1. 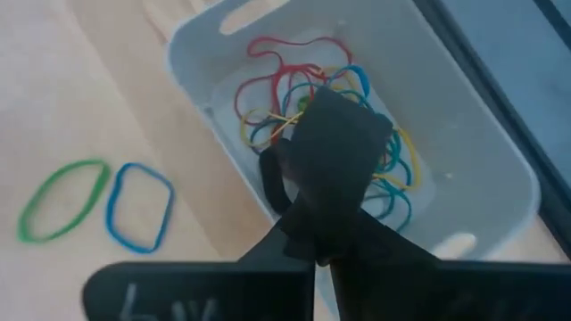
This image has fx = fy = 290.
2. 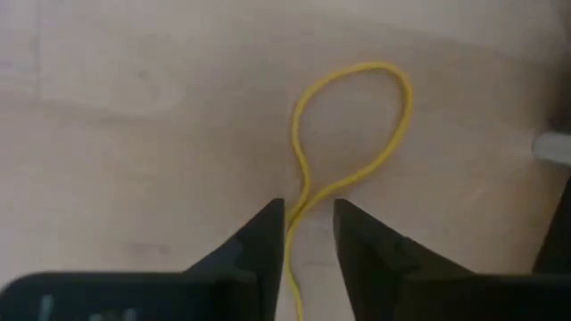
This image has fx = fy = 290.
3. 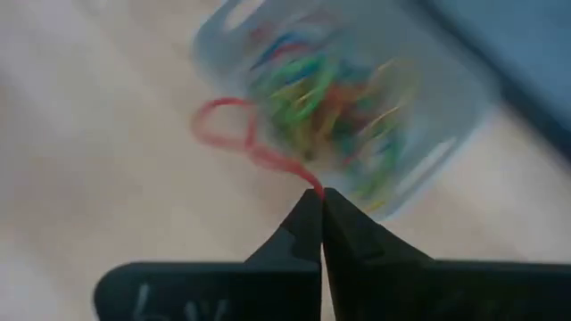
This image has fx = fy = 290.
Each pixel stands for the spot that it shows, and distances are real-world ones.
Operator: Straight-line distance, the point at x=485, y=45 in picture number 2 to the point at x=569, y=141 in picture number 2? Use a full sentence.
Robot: From the point at x=485, y=45 in picture number 2 to the point at x=569, y=141 in picture number 2 it is 4.6 centimetres.
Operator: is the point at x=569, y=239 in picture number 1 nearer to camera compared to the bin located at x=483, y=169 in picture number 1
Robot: No
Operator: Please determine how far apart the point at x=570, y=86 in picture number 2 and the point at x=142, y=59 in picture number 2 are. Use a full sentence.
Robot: The actual distance between the point at x=570, y=86 in picture number 2 and the point at x=142, y=59 in picture number 2 is close to 15.7 centimetres.
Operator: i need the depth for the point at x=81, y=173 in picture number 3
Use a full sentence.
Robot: In camera coordinates, the point at x=81, y=173 in picture number 3 has a depth of 27.8 centimetres.
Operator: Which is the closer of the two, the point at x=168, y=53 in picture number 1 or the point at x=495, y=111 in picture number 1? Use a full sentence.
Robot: Out of the point at x=168, y=53 in picture number 1 and the point at x=495, y=111 in picture number 1, closest to the camera is the point at x=168, y=53 in picture number 1.
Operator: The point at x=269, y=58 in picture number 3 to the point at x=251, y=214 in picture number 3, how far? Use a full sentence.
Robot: Going straight from the point at x=269, y=58 in picture number 3 to the point at x=251, y=214 in picture number 3 covers 15.3 centimetres.
